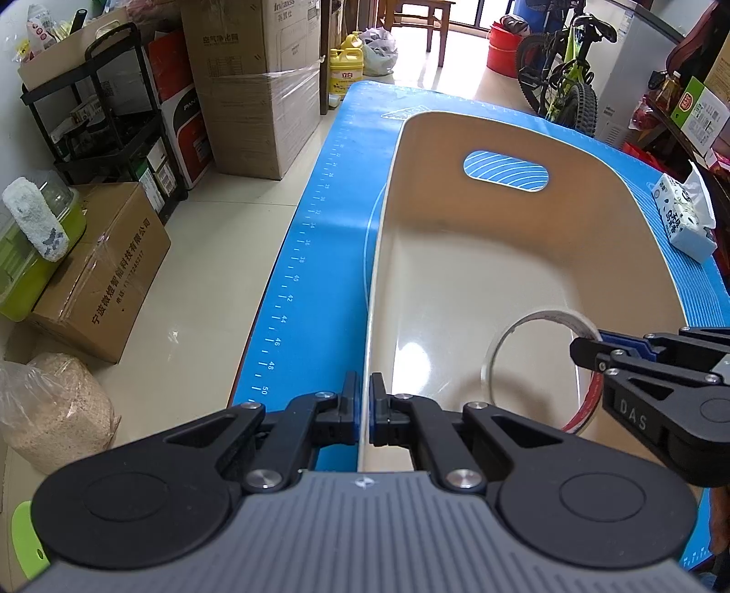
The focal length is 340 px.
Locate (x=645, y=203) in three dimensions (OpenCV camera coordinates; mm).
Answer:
(462, -158, 406)

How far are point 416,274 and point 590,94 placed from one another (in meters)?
0.705

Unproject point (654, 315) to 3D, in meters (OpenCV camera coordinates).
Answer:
(0.210, 0.012, 0.182)

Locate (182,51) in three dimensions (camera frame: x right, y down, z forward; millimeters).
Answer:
(-500, -671, 640)

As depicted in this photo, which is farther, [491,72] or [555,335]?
[491,72]

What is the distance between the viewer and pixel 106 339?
615mm

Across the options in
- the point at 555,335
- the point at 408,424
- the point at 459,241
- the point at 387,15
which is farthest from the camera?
the point at 387,15

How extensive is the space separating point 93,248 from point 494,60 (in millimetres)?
2313

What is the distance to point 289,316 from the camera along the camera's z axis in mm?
270

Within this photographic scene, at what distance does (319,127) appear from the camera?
46.38 inches

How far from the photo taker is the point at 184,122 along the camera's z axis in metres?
0.809

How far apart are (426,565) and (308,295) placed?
254 millimetres

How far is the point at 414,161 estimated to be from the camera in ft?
0.852

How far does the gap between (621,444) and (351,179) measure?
36.1 centimetres

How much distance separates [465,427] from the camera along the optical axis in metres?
0.088

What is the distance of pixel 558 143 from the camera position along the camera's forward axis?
23.4cm

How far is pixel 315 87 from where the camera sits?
1019 millimetres

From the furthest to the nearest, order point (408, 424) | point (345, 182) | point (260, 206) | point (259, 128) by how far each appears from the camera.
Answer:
point (260, 206) → point (259, 128) → point (345, 182) → point (408, 424)

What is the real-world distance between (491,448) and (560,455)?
0.017 metres

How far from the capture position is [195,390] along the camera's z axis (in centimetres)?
66.1

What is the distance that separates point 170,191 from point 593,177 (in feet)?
3.447

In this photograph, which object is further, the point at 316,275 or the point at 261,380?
the point at 316,275

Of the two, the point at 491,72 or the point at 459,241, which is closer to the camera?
the point at 459,241
